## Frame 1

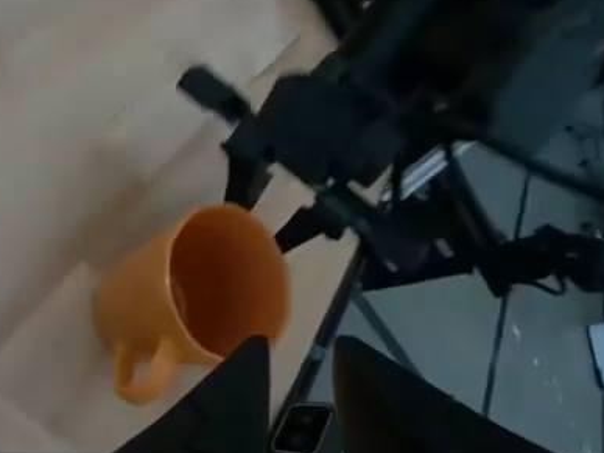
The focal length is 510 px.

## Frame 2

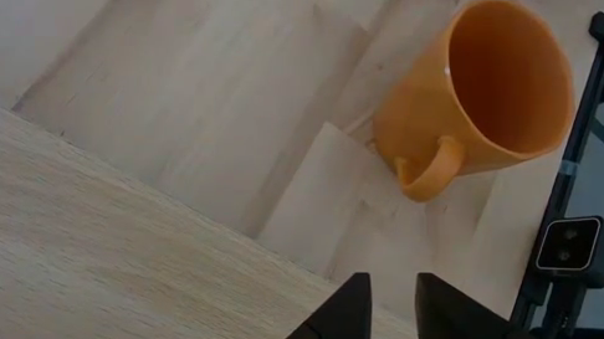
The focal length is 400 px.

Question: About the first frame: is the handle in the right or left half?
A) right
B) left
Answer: B

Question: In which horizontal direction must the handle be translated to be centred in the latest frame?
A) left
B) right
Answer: A

